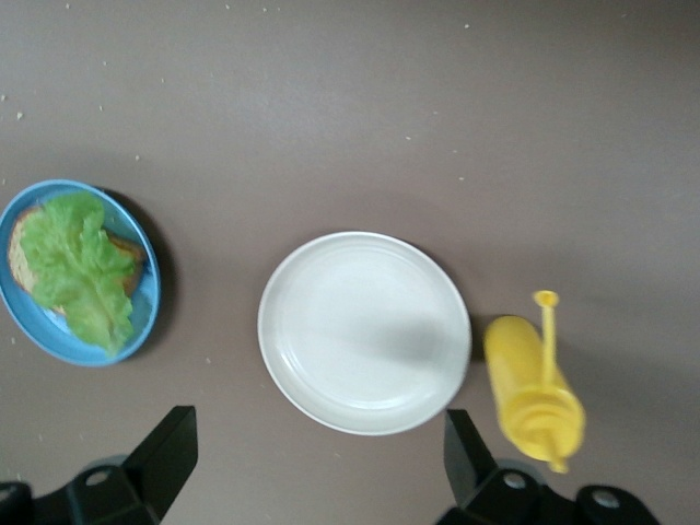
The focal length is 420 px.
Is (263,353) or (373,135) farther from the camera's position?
(263,353)

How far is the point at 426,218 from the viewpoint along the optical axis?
38.3 cm

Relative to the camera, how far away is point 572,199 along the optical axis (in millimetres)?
356

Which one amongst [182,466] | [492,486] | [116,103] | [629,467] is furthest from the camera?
[116,103]

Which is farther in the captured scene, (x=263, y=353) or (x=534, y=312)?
(x=263, y=353)

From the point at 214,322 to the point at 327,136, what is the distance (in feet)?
0.737

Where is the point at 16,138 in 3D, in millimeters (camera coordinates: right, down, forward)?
(-359, -135, 449)

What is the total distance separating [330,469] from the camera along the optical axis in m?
0.456

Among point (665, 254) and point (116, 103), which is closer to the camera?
point (665, 254)

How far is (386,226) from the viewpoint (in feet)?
1.284

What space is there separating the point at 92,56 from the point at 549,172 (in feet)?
1.464

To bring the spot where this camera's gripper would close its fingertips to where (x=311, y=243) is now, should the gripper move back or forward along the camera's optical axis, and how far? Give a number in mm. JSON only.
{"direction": "forward", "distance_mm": 217}

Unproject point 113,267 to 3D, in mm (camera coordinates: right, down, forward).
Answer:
(-242, 3, 425)

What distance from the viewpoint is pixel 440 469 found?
430 mm

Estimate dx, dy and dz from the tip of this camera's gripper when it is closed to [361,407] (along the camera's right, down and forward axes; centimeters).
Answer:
(2.0, 8.3, 25.7)

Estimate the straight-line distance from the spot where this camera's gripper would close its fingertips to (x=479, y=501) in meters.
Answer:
0.078

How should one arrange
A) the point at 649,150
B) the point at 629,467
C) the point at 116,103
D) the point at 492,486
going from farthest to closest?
the point at 116,103, the point at 629,467, the point at 649,150, the point at 492,486

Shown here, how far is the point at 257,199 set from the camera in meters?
0.410

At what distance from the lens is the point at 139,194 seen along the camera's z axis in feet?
1.426

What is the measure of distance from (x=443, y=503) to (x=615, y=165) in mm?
364

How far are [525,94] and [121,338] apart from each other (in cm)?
45.4

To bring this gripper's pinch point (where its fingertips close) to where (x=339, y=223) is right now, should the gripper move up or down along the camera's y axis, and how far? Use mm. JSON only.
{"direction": "up", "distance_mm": 98}

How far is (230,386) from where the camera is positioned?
459 mm

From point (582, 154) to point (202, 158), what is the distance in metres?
0.344

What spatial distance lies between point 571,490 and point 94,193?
55.0 cm

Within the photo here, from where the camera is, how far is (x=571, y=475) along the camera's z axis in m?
0.403

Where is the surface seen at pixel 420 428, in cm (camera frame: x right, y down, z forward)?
(6.8, 16.5, 42.6)
